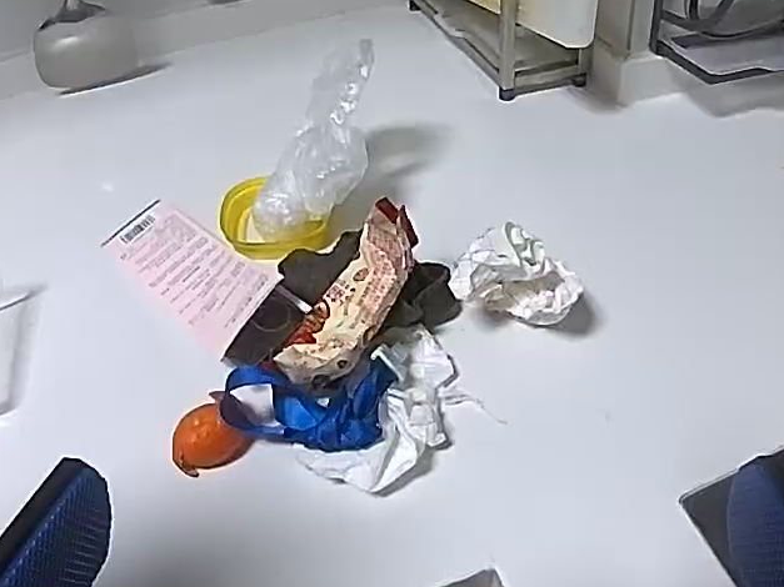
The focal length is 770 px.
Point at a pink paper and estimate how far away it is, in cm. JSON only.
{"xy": [168, 250], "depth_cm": 46.6}
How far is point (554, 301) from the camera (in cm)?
41.4
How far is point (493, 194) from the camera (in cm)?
52.3
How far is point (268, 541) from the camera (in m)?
0.333
